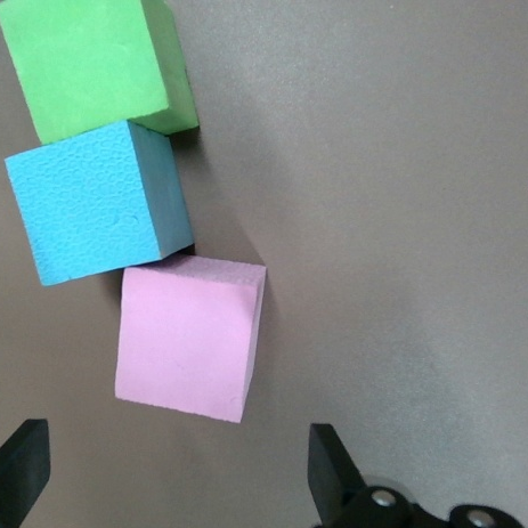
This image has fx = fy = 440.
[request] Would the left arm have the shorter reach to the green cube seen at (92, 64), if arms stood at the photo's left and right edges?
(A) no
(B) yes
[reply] B
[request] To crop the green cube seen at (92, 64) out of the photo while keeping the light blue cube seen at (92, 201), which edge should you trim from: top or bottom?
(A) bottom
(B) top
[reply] B
